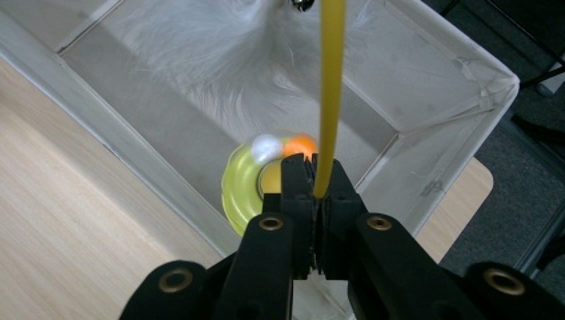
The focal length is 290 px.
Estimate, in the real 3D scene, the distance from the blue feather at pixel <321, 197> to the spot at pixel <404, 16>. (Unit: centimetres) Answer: I can't find the blue feather in this picture.
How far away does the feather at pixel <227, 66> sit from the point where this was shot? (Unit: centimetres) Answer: Looks like 42.7 cm.
